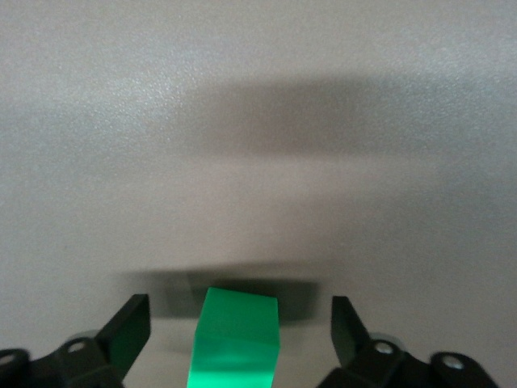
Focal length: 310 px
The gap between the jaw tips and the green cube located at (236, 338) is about 40 millimetres.
